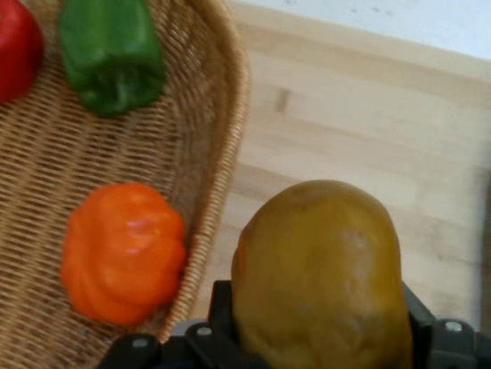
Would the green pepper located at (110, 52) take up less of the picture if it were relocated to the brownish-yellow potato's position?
No.
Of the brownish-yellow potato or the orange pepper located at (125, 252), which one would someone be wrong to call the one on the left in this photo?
The brownish-yellow potato.
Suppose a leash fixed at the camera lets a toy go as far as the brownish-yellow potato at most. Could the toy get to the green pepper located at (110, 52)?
No.
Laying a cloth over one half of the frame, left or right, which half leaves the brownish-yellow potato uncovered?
Left.
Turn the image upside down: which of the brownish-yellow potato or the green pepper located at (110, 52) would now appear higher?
The brownish-yellow potato.
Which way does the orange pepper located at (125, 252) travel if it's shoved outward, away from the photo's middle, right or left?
Left.
